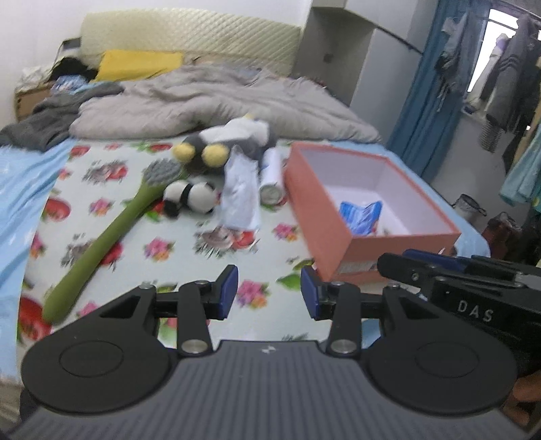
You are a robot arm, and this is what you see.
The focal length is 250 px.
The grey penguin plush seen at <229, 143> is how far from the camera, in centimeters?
55.8 cm

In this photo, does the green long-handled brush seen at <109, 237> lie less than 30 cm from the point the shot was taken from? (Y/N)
N

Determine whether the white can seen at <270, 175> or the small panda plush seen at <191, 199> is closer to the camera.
the small panda plush

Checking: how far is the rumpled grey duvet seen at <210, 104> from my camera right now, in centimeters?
74.9 cm

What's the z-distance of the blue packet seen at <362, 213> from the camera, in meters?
0.521 m

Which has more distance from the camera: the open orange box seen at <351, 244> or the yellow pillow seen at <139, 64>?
the yellow pillow

